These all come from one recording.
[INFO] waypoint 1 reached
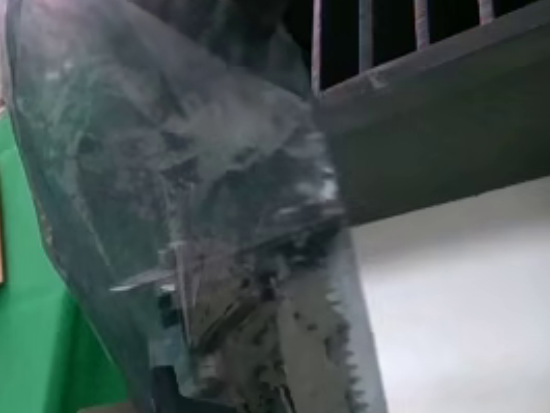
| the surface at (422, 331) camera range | 56.0 cm. |
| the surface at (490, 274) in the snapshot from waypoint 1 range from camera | 53.9 cm. |
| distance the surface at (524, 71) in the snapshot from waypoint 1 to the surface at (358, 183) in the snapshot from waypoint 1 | 15.1 cm. |
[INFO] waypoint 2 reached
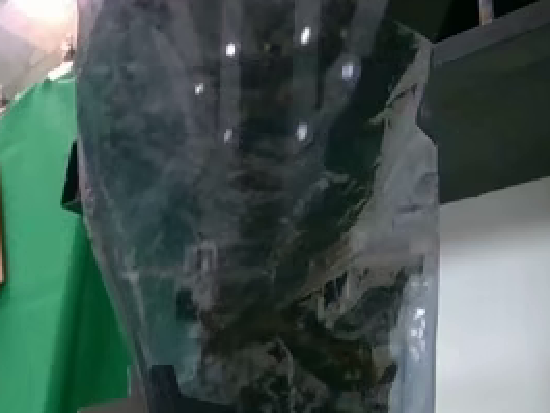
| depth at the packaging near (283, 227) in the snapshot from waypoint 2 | 16.3 cm. |
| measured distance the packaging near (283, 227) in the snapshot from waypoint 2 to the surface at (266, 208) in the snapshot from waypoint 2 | 0.5 cm. |
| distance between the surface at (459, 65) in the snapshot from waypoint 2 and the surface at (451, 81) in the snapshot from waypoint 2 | 1.6 cm. |
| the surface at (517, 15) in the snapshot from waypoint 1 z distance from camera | 39.3 cm. |
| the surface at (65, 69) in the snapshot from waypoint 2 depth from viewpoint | 114.3 cm. |
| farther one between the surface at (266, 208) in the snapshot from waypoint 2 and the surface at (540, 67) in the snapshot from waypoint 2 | The surface at (540, 67) in the snapshot from waypoint 2. |
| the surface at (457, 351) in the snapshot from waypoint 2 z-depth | 54.0 cm. |
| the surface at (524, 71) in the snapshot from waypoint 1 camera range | 42.0 cm. |
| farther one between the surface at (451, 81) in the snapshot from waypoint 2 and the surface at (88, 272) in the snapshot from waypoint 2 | The surface at (88, 272) in the snapshot from waypoint 2. |
